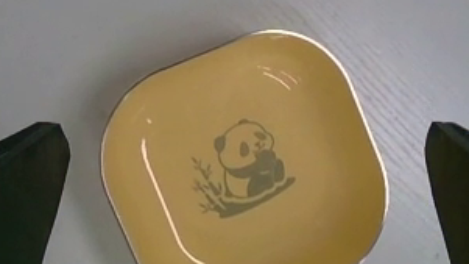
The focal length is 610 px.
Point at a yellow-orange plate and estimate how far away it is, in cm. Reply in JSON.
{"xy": [243, 172], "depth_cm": 34.4}
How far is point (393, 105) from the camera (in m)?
0.379
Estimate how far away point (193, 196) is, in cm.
33.6
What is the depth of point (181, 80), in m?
0.322
